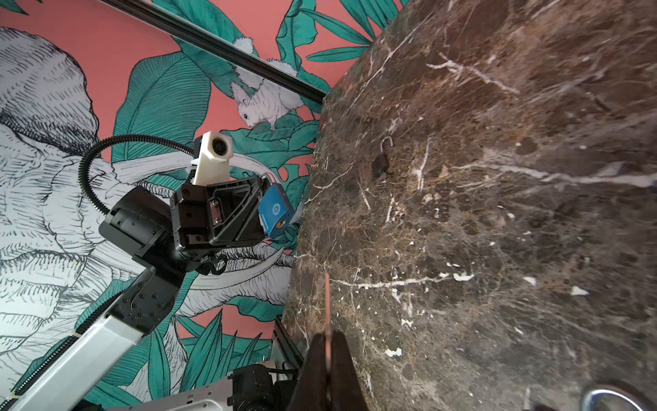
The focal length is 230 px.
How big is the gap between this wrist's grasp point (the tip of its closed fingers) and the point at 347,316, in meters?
0.34

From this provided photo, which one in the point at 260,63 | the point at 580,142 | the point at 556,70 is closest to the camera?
the point at 580,142

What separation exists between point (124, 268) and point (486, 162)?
31.28 inches

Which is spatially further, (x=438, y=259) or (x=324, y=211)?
(x=324, y=211)

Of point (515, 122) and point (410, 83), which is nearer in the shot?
point (515, 122)

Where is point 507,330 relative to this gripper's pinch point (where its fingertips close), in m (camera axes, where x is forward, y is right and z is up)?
(0.103, 0.157, -0.043)

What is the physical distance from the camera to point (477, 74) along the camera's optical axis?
0.900 ft

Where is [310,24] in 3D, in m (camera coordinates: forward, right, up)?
(0.579, -0.040, 0.444)

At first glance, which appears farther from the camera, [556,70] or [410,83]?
[410,83]

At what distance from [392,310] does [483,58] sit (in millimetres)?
314

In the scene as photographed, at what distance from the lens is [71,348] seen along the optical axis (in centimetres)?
28.6

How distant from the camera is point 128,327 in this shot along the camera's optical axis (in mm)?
293

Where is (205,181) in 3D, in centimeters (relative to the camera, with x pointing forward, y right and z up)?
(29.6, -15.4, 3.8)

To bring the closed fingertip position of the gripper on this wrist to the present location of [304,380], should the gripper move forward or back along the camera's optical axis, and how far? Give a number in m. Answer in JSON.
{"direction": "back", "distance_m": 0.028}

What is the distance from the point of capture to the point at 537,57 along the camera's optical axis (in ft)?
0.72

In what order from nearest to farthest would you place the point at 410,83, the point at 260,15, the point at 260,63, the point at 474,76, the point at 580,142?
1. the point at 580,142
2. the point at 474,76
3. the point at 410,83
4. the point at 260,15
5. the point at 260,63

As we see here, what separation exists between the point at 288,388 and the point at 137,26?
3.010 ft

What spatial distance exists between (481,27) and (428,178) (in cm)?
18.1

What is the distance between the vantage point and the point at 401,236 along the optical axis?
332mm

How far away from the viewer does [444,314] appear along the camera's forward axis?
250 millimetres

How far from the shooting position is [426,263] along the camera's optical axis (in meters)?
0.28

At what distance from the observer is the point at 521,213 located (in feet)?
0.67

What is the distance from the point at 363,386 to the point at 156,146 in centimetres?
71.7

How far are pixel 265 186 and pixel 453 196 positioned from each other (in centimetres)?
21.5

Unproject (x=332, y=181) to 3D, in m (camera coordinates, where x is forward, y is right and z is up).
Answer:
(0.585, 0.017, 0.074)

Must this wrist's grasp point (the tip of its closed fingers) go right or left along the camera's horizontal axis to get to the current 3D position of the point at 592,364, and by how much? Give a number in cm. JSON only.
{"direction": "right", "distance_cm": 17.8}

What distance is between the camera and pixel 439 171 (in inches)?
11.62
